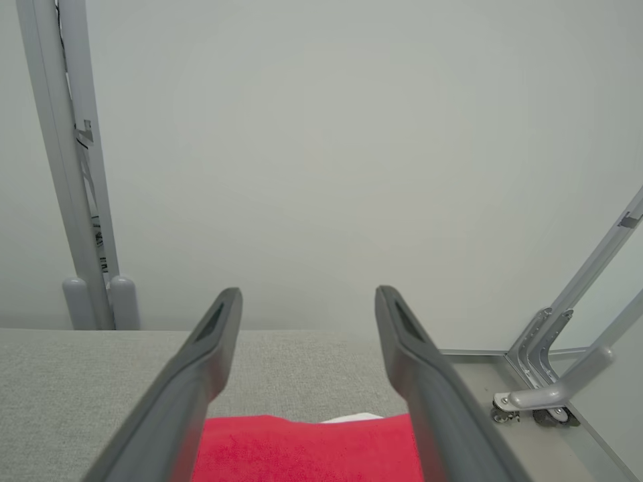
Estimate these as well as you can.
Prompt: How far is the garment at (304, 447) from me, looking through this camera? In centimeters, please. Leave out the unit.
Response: 22.1

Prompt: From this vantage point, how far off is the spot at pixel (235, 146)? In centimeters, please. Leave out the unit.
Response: 46.7

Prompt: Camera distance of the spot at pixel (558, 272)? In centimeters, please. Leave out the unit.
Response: 71.7

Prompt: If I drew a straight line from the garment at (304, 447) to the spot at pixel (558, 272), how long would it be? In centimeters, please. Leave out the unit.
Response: 71.6

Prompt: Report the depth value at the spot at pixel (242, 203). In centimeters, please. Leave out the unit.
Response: 51.8

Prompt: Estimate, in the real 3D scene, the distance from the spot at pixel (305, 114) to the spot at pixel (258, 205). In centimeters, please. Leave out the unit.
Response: 15.8

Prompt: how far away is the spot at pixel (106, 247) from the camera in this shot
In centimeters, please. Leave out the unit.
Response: 52.7

